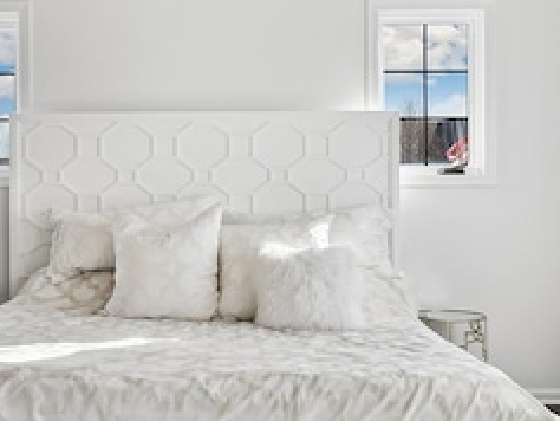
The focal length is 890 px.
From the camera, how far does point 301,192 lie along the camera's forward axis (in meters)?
4.80

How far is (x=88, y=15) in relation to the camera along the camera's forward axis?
4.76 meters

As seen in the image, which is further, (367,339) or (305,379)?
(367,339)

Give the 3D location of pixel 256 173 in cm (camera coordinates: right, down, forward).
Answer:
(-14, -20, 478)

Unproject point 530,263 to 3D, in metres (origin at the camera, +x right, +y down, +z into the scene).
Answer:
(1.34, 0.28, 4.96)

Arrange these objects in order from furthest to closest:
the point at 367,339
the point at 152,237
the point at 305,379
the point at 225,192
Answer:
the point at 225,192
the point at 152,237
the point at 367,339
the point at 305,379

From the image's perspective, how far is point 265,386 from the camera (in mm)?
2748

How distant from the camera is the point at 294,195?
4798 millimetres

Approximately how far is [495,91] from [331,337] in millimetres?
2049

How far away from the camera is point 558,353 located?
4978 millimetres

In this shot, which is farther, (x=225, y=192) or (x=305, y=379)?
(x=225, y=192)

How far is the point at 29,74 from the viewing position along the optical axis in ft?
15.5

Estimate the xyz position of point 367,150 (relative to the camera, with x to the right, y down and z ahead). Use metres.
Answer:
(0.46, -0.33, 4.82)

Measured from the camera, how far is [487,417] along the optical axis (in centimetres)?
274

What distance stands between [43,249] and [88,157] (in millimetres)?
551

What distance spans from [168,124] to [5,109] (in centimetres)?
98

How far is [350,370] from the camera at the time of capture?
9.37 feet

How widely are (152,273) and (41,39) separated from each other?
5.44ft

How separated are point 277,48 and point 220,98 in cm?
41

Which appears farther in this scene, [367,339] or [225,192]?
[225,192]

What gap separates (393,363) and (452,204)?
2.09 metres

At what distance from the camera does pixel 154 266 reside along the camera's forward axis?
3931 mm

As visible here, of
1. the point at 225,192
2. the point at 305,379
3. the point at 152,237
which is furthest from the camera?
the point at 225,192
